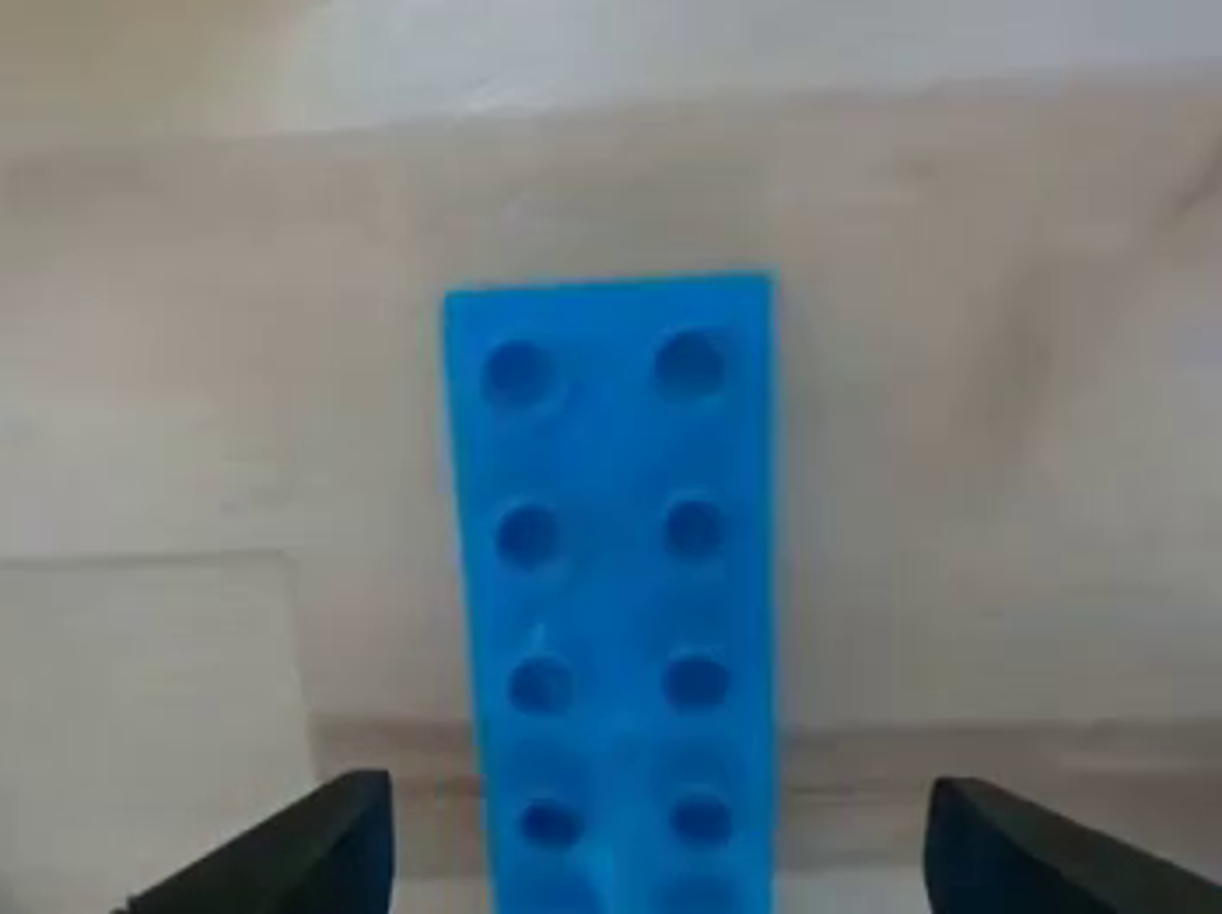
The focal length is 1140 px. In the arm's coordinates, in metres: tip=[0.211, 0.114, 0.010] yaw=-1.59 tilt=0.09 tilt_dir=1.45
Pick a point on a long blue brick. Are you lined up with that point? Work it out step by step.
Long blue brick: at (611, 674)
Spot straight below the gripper: (671, 758)
Error right in the picture ≈ -0.007 m
Error up in the picture ≈ 0.010 m
Picture right, in the arm's axes = (cos(yaw), sin(yaw)) = (cos(-1.59), sin(-1.59)) = (-0.019, -1.000)
Picture up, in the arm's axes = (-sin(yaw), cos(yaw)) = (1.000, -0.019)
Move = error right * picture right + error up * picture up = -0.007 * (-0.019, -1.000) + 0.010 * (1.000, -0.019) = (0.010, 0.007) m
New position = tip + move = (0.211, 0.114) + (0.010, 0.007) = (0.221, 0.121) m
Length of the move = sqrt(0.010^2 + 0.007^2) = 0.012 m
Lined up (within 0.02 m)? 0.012 < 0.02, so yes
